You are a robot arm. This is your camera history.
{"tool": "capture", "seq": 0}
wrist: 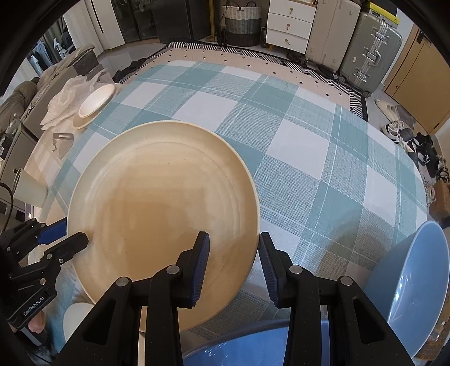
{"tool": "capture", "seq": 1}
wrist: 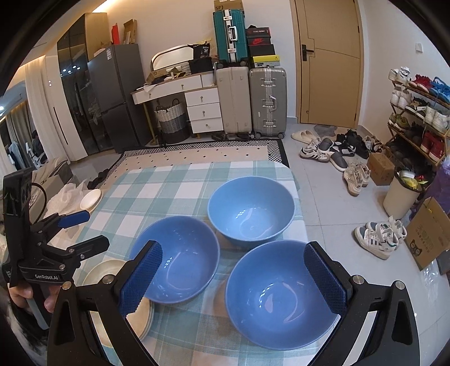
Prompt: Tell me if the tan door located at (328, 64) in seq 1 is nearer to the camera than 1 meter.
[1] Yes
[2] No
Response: 2

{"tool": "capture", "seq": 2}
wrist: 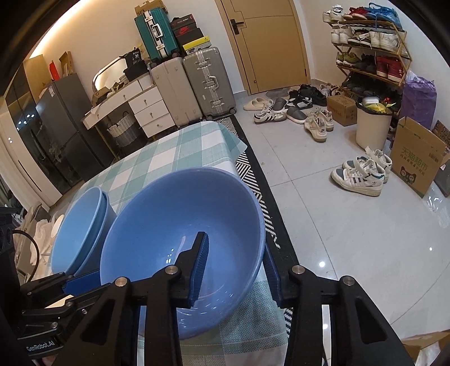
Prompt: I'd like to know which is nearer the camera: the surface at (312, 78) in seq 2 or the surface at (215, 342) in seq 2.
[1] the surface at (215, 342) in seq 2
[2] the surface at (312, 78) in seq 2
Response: 1

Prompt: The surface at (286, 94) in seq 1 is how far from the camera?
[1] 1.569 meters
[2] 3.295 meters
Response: 1

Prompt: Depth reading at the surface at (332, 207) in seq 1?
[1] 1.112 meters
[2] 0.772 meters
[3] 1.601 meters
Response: 1

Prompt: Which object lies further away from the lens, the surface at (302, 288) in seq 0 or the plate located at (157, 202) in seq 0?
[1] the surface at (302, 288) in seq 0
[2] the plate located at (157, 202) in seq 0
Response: 2

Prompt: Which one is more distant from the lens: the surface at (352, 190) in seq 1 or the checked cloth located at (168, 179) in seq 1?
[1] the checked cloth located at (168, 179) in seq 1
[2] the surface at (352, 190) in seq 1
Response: 2

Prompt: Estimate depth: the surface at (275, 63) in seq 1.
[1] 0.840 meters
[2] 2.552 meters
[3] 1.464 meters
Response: 3

